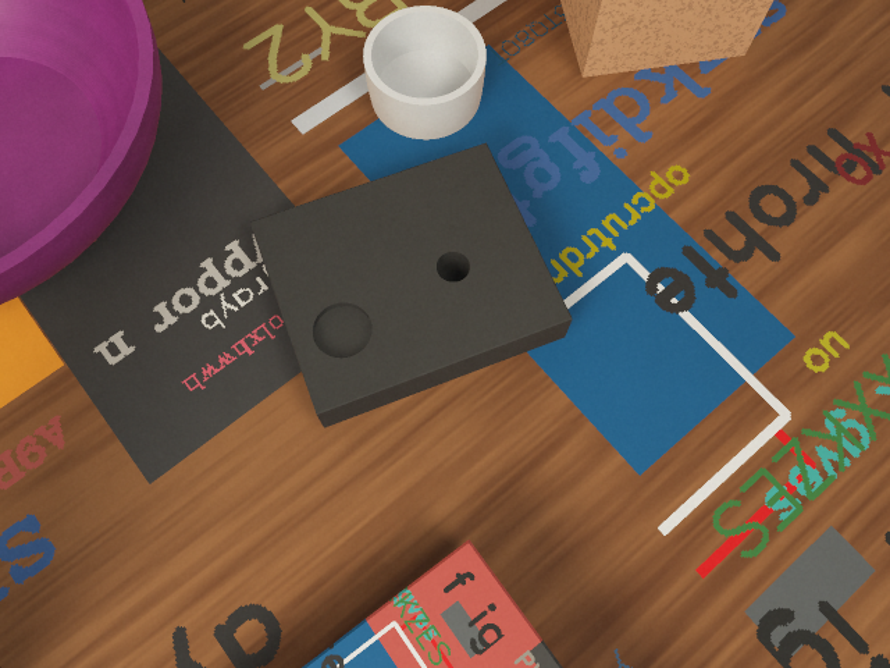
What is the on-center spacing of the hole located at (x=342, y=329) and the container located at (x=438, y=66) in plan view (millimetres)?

111 millimetres.

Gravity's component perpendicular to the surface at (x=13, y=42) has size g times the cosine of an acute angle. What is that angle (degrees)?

33°.

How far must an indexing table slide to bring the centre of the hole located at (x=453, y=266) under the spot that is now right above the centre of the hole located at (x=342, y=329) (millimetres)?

43 millimetres.

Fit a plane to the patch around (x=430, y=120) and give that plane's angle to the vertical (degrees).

2°.

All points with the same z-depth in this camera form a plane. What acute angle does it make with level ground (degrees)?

21°.

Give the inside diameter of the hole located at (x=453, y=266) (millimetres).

11 millimetres.

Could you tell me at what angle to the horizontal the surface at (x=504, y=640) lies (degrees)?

0°.

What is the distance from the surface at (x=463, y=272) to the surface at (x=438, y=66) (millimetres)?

92 millimetres.

